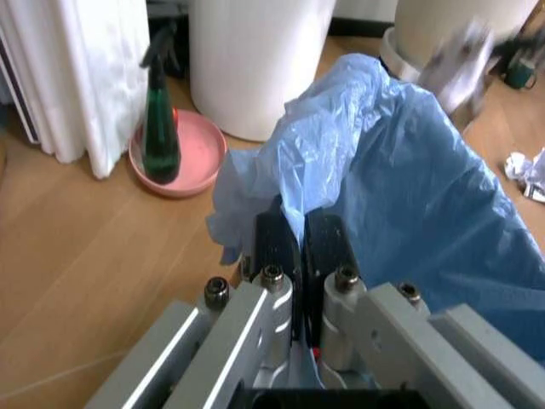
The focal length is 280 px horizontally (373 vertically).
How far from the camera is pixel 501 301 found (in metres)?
0.214

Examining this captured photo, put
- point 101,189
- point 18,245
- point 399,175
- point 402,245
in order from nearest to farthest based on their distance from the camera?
1. point 399,175
2. point 402,245
3. point 18,245
4. point 101,189

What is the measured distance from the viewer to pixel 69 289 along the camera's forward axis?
1.426 feet

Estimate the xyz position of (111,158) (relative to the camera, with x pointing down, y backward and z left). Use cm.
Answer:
(-6.8, -54.9, 31.7)

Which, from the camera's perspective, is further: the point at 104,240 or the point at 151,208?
the point at 151,208

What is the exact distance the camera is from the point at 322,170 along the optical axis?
4.81 inches

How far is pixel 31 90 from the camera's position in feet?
1.555

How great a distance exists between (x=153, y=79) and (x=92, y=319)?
31.1 centimetres

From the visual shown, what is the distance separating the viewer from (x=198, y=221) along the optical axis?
558 millimetres

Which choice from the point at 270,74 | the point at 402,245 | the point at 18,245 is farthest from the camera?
the point at 270,74

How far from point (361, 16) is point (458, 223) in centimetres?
124.9

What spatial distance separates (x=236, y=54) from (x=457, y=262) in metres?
0.525

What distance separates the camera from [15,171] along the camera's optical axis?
1.696 feet

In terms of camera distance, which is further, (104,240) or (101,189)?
(101,189)

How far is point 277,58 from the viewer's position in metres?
0.607

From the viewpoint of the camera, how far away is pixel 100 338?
409 millimetres

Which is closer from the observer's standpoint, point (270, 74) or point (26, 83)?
point (26, 83)

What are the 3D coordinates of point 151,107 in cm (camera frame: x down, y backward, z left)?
(-13.3, -50.4, 21.7)

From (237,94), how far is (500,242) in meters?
0.558

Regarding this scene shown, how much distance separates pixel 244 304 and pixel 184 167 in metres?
0.576

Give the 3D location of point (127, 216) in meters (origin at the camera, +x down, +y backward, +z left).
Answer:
(0.018, -0.525, 0.272)

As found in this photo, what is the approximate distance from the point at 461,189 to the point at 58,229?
58.8 centimetres

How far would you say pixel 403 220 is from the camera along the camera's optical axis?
0.244 metres
